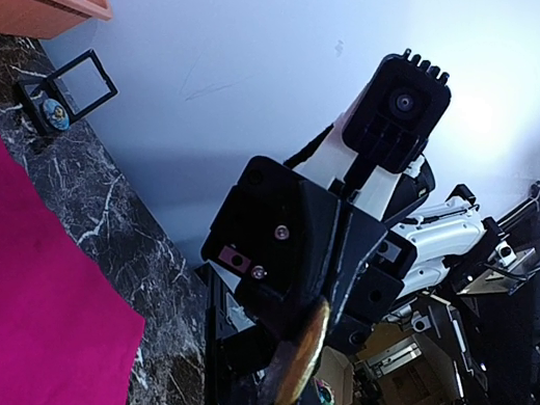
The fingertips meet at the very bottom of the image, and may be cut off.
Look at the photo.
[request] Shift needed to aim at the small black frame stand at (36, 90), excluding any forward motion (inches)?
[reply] Left 10.9 inches, up 2.5 inches
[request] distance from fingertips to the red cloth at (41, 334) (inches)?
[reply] 8.0 inches
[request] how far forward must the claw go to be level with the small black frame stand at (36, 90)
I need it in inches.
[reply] 12.1 inches
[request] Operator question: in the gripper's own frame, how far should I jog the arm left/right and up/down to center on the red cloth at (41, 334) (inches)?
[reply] Left 6.4 inches, down 3.3 inches
